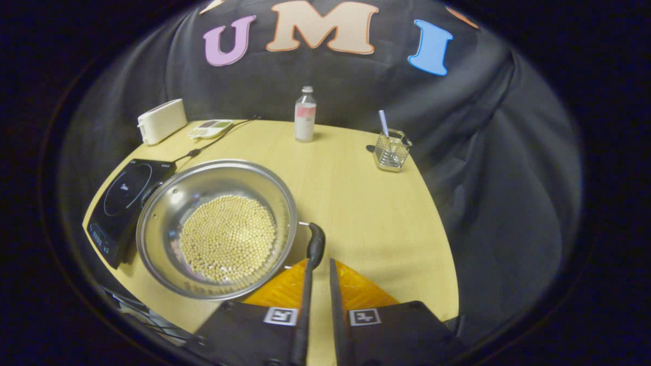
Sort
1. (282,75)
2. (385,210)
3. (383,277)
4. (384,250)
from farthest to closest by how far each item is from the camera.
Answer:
1. (282,75)
2. (385,210)
3. (384,250)
4. (383,277)

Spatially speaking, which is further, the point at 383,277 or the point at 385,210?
the point at 385,210

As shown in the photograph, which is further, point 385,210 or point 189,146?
point 189,146

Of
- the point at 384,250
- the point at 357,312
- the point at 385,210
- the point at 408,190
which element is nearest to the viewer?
the point at 357,312

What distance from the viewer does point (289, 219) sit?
0.217 meters

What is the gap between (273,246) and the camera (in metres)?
0.238

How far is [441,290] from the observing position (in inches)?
7.90

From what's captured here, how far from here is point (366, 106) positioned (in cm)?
64.2

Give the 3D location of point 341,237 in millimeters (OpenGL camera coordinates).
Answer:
(28, -106, -289)

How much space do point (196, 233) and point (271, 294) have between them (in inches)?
9.70

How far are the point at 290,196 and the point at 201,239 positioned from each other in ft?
0.600

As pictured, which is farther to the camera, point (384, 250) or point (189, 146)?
point (189, 146)

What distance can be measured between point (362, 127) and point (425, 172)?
16.77 inches

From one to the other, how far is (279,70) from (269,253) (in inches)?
28.54

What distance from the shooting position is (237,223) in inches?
10.61

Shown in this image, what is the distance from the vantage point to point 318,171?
43.4 centimetres

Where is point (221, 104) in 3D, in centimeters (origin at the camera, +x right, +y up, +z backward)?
(-51.1, 44.6, -67.2)

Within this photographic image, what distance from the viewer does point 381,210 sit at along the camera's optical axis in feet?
1.153

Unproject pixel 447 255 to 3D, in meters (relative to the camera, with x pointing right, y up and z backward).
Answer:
(0.249, -0.163, -0.263)

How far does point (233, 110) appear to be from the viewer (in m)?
0.696

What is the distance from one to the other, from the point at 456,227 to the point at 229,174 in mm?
1013

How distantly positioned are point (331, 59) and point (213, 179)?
2.046ft

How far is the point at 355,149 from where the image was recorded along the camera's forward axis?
0.553m
